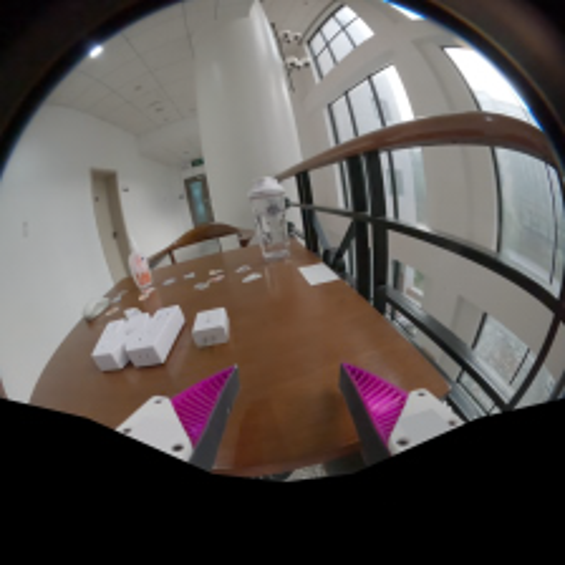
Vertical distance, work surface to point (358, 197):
12.7 cm
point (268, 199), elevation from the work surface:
15.5 cm
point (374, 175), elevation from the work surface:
18.7 cm
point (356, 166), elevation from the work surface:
21.8 cm
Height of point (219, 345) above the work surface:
0.0 cm
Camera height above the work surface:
17.1 cm
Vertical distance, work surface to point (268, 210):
12.9 cm
